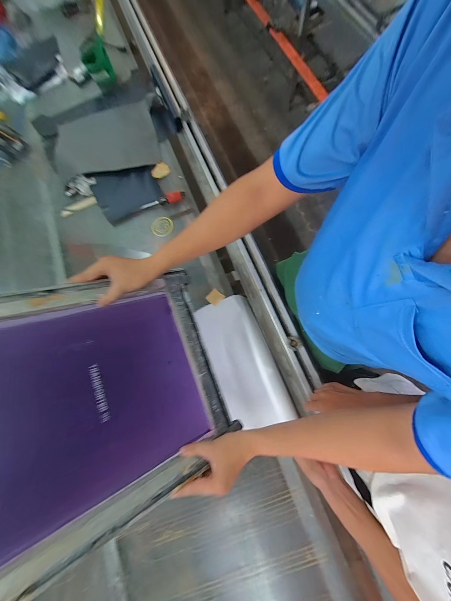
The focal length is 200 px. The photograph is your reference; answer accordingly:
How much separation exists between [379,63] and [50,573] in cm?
66.4

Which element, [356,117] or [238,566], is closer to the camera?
[356,117]

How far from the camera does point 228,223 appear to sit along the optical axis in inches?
13.81

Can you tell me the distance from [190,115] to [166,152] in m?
0.196

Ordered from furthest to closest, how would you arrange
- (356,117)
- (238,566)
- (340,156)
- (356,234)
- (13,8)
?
(13,8) > (238,566) > (356,234) > (340,156) > (356,117)

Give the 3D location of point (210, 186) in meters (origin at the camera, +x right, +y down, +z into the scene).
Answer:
(-0.057, -0.437, 0.764)

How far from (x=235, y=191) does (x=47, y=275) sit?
2.615ft

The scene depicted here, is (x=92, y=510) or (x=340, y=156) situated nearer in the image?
(x=340, y=156)

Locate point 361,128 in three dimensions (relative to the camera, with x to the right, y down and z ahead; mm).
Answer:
(140, -177, 205)

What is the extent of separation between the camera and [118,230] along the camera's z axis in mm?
776

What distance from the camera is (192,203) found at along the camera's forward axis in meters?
0.751

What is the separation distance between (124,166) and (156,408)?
1.271 metres

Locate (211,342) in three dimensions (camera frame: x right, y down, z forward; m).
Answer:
(-0.047, 0.140, 0.658)

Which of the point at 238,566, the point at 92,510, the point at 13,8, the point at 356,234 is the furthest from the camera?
the point at 13,8

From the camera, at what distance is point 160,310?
0.442 meters

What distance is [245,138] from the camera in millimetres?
1468

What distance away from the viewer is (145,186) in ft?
2.582

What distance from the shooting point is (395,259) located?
0.221 metres

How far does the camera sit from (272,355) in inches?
24.78

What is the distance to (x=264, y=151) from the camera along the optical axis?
165.2 centimetres

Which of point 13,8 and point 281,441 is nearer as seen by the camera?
point 281,441

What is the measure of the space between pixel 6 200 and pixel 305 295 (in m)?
1.242

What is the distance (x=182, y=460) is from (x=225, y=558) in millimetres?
411
